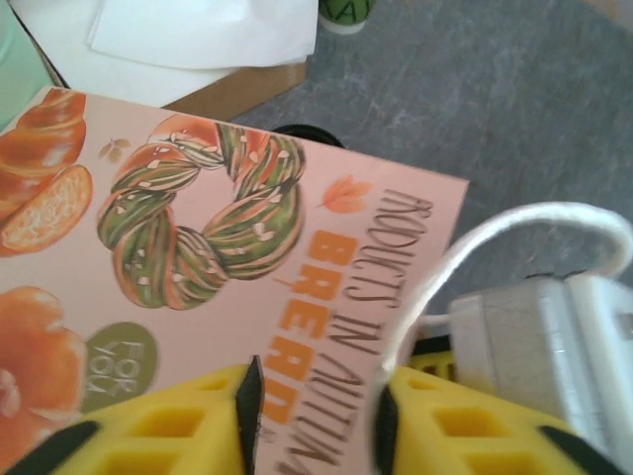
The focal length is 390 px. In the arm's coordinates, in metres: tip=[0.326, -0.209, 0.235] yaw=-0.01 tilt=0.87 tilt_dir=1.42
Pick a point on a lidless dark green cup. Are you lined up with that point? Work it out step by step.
Lidless dark green cup: at (343, 17)
Spot straight below the gripper: (294, 391)
Offset right in the picture ≈ 0.060 m
Offset up in the picture ≈ 0.384 m
Picture right, in the arm's axes = (cos(yaw), sin(yaw)) = (cos(-0.01), sin(-0.01)) = (1.000, -0.010)
Picture up, in the arm's axes = (-sin(yaw), cos(yaw)) = (0.010, 1.000)
Move = offset right * picture right + offset up * picture up = 0.060 * (1.000, -0.010) + 0.384 * (0.010, 1.000) = (0.064, 0.383) m
Goal = tip + move = (0.326, -0.209) + (0.064, 0.383) = (0.390, 0.174) m
Distance to move = sqrt(0.064^2 + 0.383^2) = 0.388 m
Lined up (within 0.02 m)? 0.388 >= 0.02, so no
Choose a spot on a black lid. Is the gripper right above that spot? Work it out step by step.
Black lid: at (317, 134)
Spot straight below the gripper: (294, 391)
Offset right in the picture ≈ 0.032 m
Offset up in the picture ≈ 0.227 m
Picture right, in the arm's axes = (cos(yaw), sin(yaw)) = (cos(-0.01), sin(-0.01)) = (1.000, -0.010)
Picture up, in the arm's axes = (-sin(yaw), cos(yaw)) = (0.010, 1.000)
Move = offset right * picture right + offset up * picture up = 0.032 * (1.000, -0.010) + 0.227 * (0.010, 1.000) = (0.034, 0.227) m
Goal = tip + move = (0.326, -0.209) + (0.034, 0.227) = (0.360, 0.018) m
Distance to move = sqrt(0.034^2 + 0.227^2) = 0.230 m
Lined up (within 0.02 m)? 0.230 >= 0.02, so no
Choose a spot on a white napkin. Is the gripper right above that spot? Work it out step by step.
White napkin: at (183, 34)
Spot straight below the gripper: (294, 391)
Offset right in the picture ≈ -0.098 m
Offset up in the picture ≈ 0.313 m
Picture right, in the arm's axes = (cos(yaw), sin(yaw)) = (cos(-0.01), sin(-0.01)) = (1.000, -0.010)
Picture up, in the arm's axes = (-sin(yaw), cos(yaw)) = (0.010, 1.000)
Move = offset right * picture right + offset up * picture up = -0.098 * (1.000, -0.010) + 0.313 * (0.010, 1.000) = (-0.095, 0.314) m
Goal = tip + move = (0.326, -0.209) + (-0.095, 0.314) = (0.231, 0.105) m
Distance to move = sqrt((-0.095)^2 + 0.314^2) = 0.328 m
Lined up (within 0.02 m)? 0.328 >= 0.02, so no
